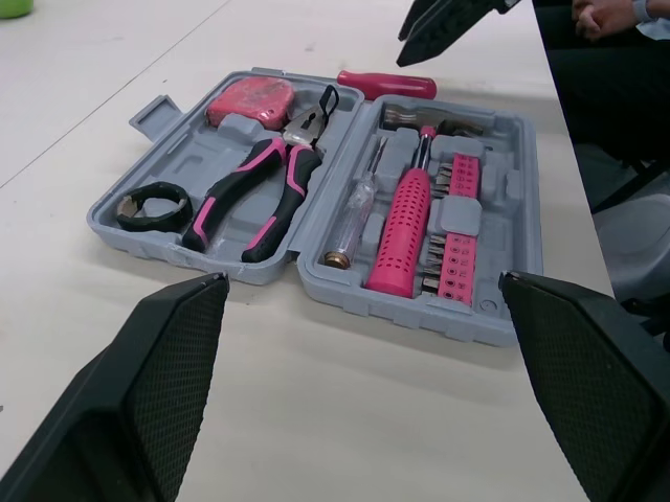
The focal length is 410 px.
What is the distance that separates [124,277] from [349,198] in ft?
0.455

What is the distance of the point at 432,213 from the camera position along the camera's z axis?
242mm

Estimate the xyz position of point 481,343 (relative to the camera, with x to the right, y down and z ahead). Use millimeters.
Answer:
(72, 45, 203)

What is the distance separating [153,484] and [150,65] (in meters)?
0.455

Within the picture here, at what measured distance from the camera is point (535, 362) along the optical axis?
0.087m

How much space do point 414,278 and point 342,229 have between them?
50 millimetres

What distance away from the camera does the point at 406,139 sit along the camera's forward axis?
291 mm

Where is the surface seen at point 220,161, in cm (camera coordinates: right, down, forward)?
(-7.7, -6.2, 27.7)

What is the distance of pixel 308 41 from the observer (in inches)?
18.06

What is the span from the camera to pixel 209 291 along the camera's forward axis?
0.089 m

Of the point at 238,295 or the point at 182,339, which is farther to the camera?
the point at 238,295

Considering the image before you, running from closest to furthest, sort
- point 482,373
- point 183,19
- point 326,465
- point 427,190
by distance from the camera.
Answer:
1. point 326,465
2. point 482,373
3. point 427,190
4. point 183,19

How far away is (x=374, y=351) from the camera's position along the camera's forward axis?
0.202m

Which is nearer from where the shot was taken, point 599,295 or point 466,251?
point 599,295

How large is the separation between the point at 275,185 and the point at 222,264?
0.078 meters

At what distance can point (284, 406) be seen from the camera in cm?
18.4

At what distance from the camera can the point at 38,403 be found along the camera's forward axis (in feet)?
0.610

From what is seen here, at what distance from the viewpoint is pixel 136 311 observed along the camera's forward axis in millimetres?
72

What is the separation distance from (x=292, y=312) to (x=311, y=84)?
0.209 meters

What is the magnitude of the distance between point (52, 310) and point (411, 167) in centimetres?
22.7

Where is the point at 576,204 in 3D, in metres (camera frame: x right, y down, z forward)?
(0.161, -0.033, 0.273)

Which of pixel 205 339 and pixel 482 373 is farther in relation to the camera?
pixel 482 373

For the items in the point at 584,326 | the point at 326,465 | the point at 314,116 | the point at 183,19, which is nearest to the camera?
the point at 584,326
